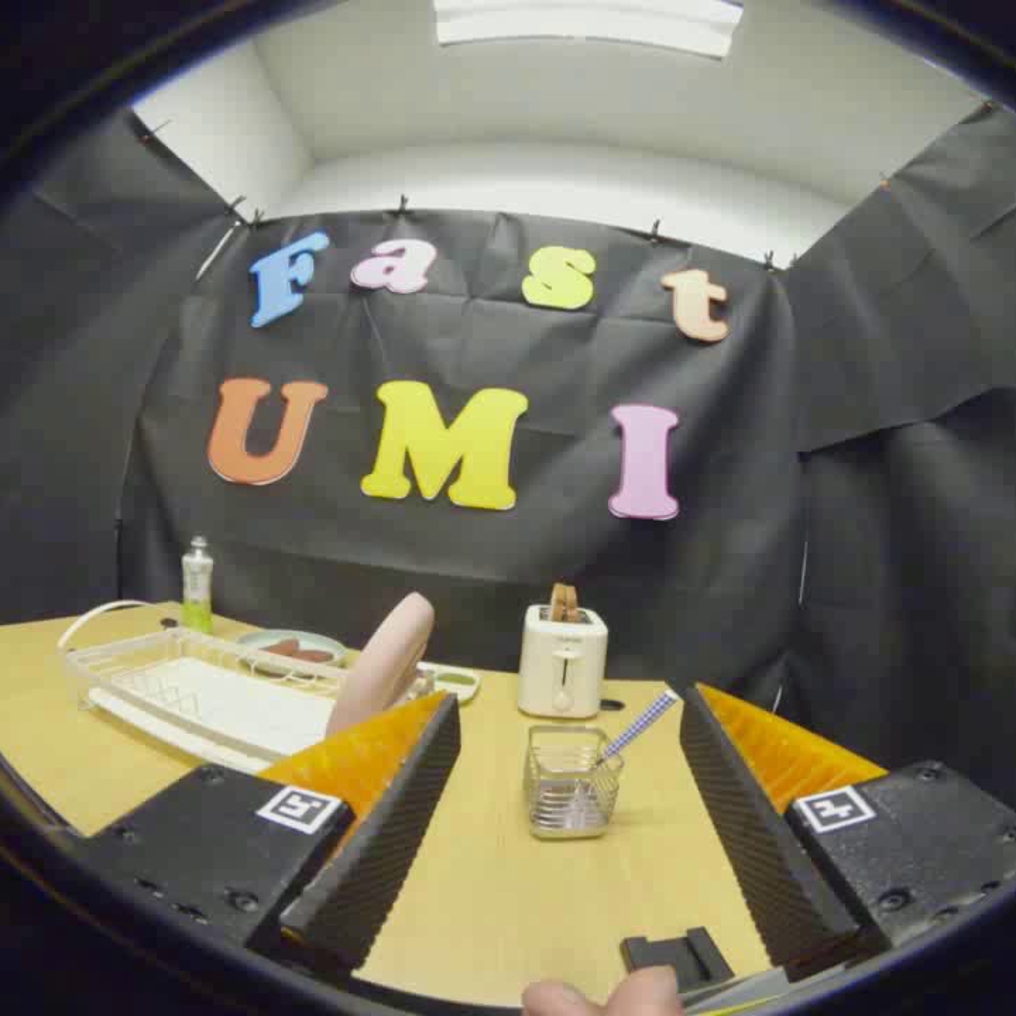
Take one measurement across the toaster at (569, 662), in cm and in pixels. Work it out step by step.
Real span ≈ 12.4 cm
Edge pixels: (519, 657), (605, 667)
Span in the image = √((605 - 519)² + (667 - 657)²) = 87 px
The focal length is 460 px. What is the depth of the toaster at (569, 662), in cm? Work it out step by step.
Distance = focal length × real span / span in the image = 460 × 12.4 / 87 = 65.6 cm
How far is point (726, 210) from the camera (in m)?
1.206
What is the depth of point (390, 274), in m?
0.982
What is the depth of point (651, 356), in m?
1.083
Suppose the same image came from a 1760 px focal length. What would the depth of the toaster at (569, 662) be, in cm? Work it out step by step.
Distance = focal length × real span / span in the image = 1760 × 12.4 / 87 = 250.9 cm
